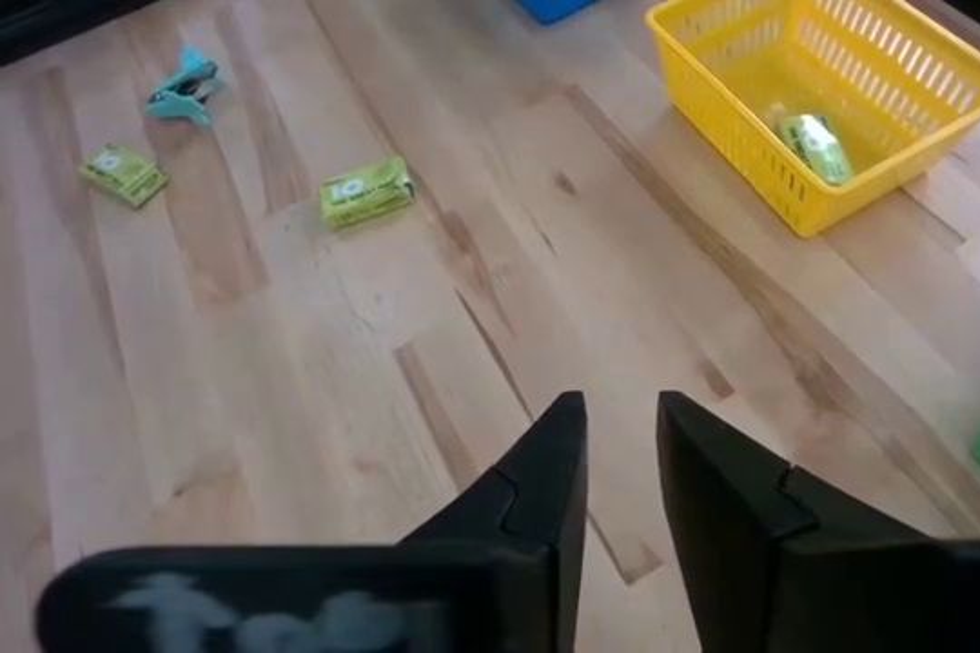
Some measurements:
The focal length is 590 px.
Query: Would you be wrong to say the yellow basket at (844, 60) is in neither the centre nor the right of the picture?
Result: yes
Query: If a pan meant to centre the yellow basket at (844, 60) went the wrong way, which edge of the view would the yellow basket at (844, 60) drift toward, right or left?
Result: right
